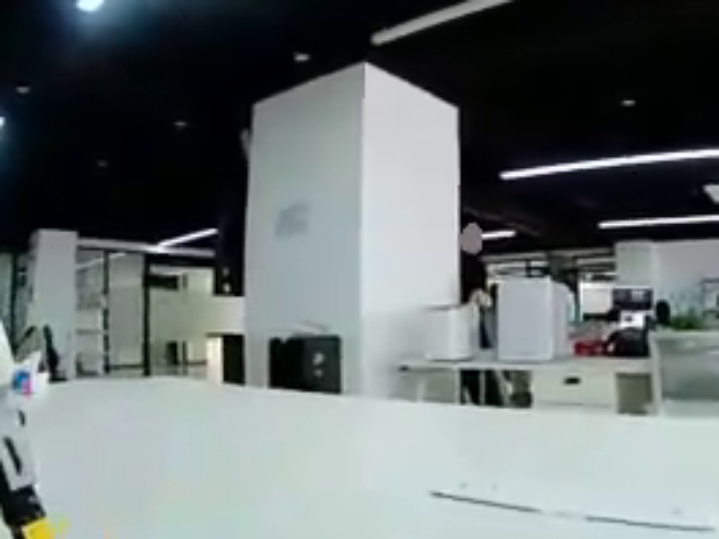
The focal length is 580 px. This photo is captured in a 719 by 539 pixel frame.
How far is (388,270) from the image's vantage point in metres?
3.486

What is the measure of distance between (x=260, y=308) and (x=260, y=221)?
0.600 metres

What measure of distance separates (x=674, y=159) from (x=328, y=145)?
126.03 inches

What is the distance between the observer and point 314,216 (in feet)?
11.802

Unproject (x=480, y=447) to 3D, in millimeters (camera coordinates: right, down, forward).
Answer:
(176, 263, 804)

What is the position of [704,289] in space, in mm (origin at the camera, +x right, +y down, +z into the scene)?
(3418, 142, 5003)

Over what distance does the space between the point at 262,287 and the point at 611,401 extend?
237.0cm

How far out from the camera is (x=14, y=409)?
12.47 inches

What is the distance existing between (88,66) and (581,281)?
458.1 centimetres

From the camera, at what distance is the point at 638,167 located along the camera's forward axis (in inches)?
188.86

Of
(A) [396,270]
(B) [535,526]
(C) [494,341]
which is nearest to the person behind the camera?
(B) [535,526]

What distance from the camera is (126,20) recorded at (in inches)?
124.89

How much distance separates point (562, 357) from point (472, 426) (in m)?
1.799

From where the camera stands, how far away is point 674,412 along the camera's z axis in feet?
6.810

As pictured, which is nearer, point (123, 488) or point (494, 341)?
point (123, 488)

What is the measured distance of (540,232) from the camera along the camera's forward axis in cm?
522.8

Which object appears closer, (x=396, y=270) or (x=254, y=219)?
(x=396, y=270)

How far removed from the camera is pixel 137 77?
3.860 metres

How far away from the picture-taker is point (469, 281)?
13.411 ft

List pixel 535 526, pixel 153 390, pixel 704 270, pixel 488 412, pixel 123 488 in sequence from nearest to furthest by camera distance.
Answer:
pixel 535 526, pixel 123 488, pixel 488 412, pixel 153 390, pixel 704 270

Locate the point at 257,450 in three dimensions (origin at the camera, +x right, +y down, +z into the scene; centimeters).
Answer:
(-15.8, 26.7, 82.3)

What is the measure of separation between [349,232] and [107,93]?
92.35 inches

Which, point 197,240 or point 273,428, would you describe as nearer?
point 273,428
